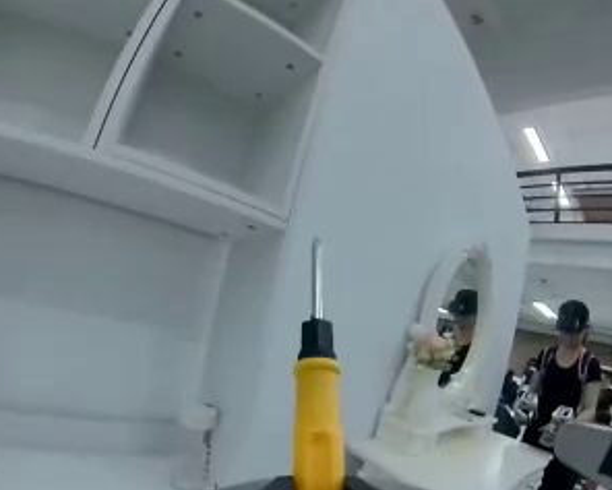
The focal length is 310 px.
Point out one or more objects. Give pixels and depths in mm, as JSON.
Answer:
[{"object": "screwdriver", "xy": [315, 478], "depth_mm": 87}]

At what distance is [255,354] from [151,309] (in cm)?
28.2

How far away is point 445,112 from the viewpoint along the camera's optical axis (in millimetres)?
1250

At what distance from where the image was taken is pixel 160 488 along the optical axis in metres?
0.438

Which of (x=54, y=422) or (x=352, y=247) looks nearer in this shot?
(x=54, y=422)

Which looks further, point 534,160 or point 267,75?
point 534,160

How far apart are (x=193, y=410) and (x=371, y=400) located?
0.689m

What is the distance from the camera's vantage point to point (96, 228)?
564 millimetres

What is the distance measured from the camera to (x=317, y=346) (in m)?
0.115

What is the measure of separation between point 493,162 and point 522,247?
0.640 metres

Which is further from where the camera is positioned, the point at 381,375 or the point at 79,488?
the point at 381,375

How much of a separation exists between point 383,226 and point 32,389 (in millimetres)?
1014

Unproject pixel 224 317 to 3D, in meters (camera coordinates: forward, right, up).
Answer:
(0.626, -0.172, -0.146)

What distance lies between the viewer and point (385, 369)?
1011 millimetres

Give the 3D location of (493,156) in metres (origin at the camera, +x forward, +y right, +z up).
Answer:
(1.541, 0.978, 0.512)

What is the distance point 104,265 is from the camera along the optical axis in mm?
567

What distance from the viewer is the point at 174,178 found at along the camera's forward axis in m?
0.420

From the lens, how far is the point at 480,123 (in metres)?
1.463
